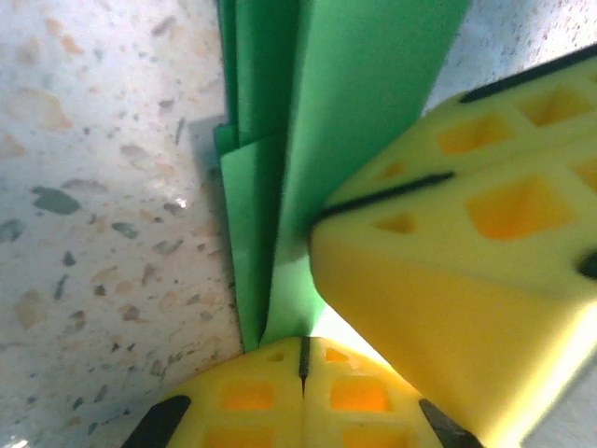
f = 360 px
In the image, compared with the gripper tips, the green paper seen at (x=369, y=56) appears higher.
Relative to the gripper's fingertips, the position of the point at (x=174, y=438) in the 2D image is lower.
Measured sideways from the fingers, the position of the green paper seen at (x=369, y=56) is 9 mm to the right.
